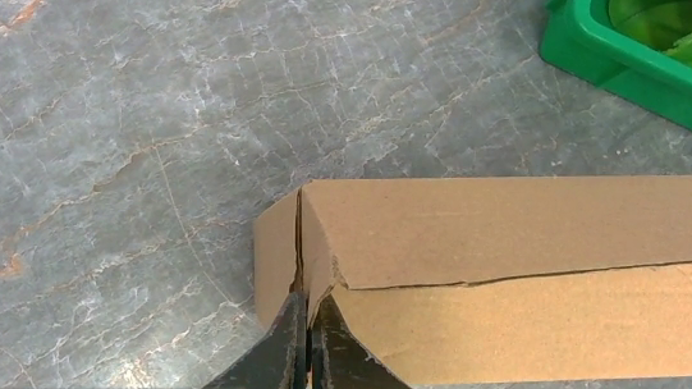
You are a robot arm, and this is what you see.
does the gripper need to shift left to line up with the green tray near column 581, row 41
no
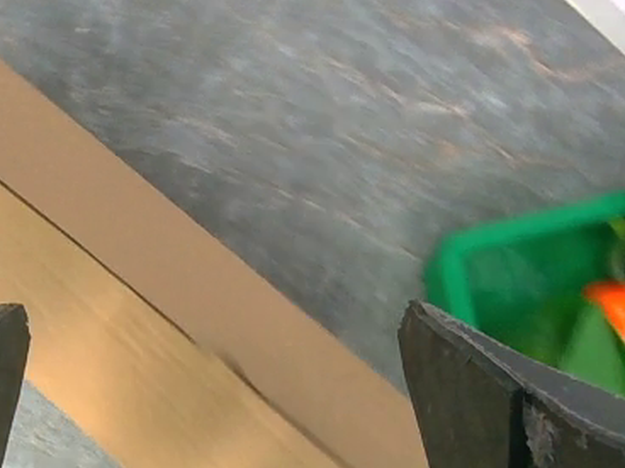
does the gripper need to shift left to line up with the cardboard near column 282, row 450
no
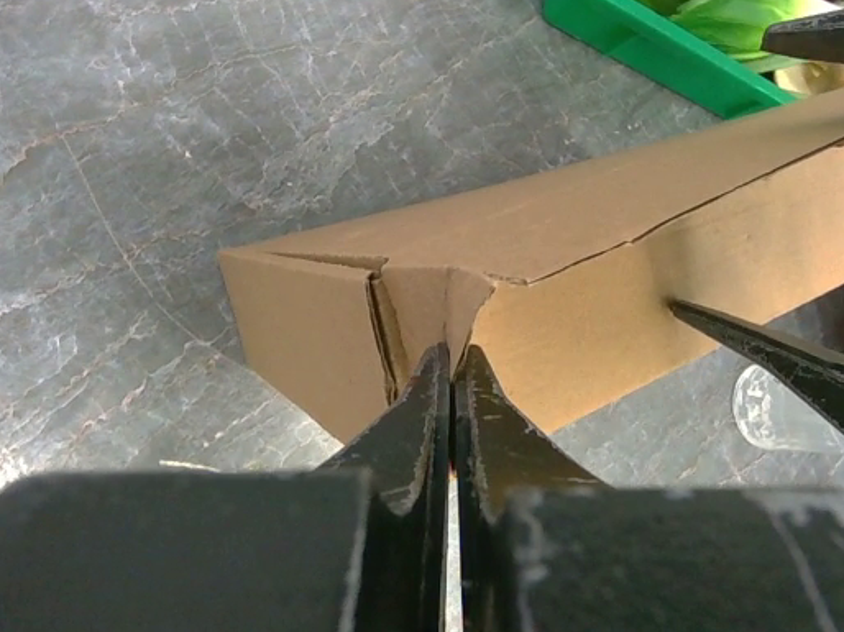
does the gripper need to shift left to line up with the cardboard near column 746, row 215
no
